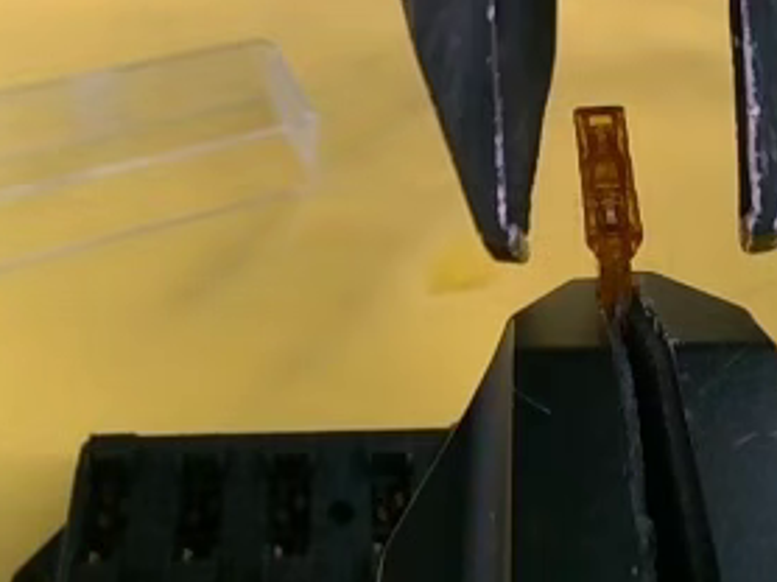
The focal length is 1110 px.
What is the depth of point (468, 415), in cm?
7.6
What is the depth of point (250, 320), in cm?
24.4
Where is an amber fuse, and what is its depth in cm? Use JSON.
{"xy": [607, 186], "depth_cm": 8.9}
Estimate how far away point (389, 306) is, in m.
0.25
